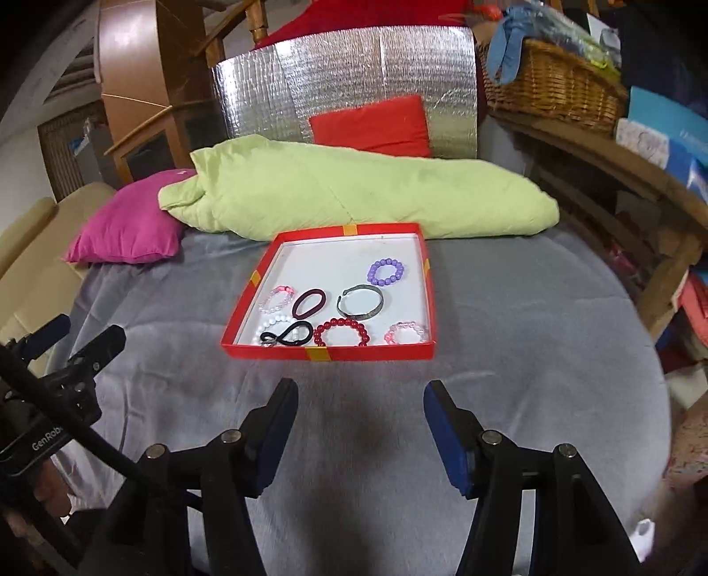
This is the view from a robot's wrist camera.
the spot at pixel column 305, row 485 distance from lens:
0.213 m
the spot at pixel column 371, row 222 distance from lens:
0.465 m
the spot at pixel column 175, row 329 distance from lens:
0.385 m
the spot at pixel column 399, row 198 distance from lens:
0.438 m
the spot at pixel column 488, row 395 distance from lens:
0.250 m
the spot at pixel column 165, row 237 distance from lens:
0.506 m
